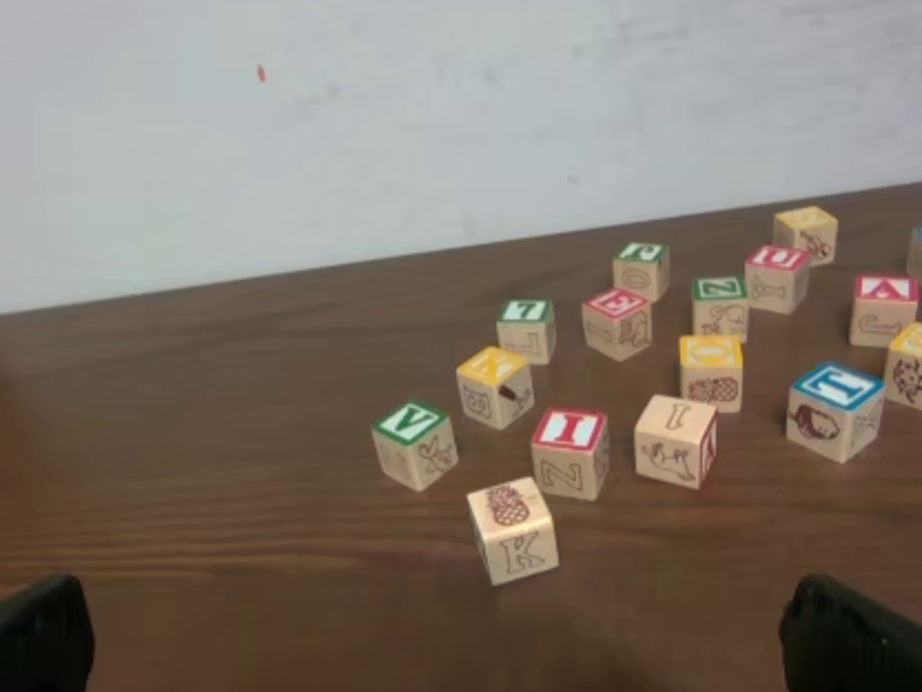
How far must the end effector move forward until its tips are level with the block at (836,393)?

Roughly 21.5 cm.

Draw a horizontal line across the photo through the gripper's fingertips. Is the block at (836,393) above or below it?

Above.

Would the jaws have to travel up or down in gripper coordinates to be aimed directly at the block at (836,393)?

Down.

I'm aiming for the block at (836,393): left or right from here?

Right.

